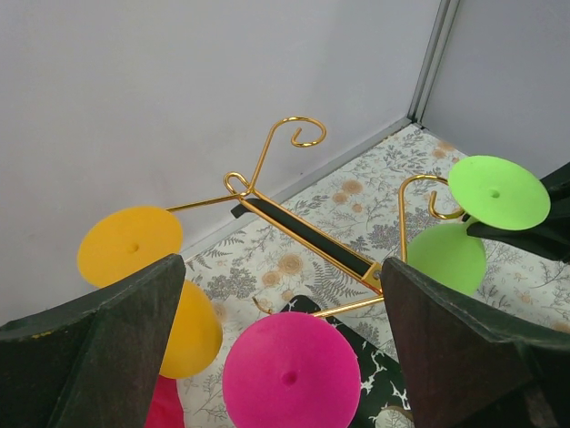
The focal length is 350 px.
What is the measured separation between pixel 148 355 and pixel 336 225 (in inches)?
21.19

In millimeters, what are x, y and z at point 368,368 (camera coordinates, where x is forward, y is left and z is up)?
(451, -108, -199)

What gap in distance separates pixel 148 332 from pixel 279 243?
0.497 meters

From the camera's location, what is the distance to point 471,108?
76.6 centimetres

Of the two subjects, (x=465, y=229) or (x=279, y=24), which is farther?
(x=279, y=24)

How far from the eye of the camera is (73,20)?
320 mm

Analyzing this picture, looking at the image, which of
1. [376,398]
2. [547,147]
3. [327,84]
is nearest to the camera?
[376,398]

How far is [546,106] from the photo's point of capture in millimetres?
653

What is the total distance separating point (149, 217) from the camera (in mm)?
271

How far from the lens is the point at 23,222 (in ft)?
1.306

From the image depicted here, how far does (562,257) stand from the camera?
29.2cm

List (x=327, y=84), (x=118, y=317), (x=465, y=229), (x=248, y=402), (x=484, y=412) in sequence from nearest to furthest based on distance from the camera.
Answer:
(x=484, y=412) → (x=118, y=317) → (x=248, y=402) → (x=465, y=229) → (x=327, y=84)

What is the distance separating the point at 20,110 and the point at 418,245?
408mm

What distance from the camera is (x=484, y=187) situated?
272 millimetres

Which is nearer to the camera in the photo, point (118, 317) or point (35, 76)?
point (118, 317)

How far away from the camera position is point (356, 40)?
0.589m

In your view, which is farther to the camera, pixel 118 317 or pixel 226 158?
pixel 226 158

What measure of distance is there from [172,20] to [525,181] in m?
0.372

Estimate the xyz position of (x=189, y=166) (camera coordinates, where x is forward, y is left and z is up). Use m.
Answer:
(0.512, 0.138, 0.069)

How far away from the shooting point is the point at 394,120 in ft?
2.783

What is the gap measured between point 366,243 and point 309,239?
361 mm

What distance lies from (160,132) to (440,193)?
0.517 meters

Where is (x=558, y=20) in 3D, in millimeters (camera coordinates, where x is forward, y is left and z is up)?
(584, -453, 320)
